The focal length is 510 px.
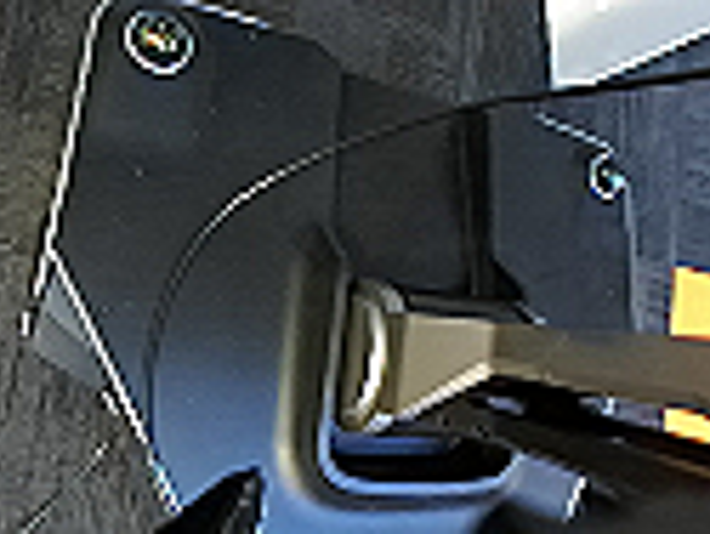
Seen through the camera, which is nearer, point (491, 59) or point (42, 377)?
point (42, 377)

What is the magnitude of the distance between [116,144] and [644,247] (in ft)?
3.426

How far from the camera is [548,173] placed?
0.623m

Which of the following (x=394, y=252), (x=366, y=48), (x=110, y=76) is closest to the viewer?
(x=110, y=76)

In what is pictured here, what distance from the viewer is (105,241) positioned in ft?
1.245

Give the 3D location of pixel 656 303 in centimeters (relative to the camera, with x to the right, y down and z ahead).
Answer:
(62.0, 7.7, 108.0)

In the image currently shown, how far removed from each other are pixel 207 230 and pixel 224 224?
0.015 m

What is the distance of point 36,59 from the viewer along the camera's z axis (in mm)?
613

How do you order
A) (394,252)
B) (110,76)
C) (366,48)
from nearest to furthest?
1. (110,76)
2. (394,252)
3. (366,48)

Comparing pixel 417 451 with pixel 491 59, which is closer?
pixel 417 451

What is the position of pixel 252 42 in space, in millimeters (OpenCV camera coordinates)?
(-94, -206, 467)

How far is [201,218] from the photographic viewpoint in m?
0.418

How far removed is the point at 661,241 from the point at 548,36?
486mm

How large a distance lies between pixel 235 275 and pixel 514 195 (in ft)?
1.111

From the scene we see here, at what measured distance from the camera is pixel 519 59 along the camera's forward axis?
0.958m

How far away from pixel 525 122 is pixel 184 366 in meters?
0.477

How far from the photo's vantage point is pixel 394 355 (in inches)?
14.76

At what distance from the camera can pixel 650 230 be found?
1092mm

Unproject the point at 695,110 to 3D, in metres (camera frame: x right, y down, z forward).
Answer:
(0.772, -0.355, 1.203)

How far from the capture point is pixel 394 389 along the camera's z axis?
373 mm

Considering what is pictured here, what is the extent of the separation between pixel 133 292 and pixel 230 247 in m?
0.086

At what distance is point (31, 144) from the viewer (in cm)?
60.1

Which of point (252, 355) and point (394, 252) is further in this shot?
point (394, 252)
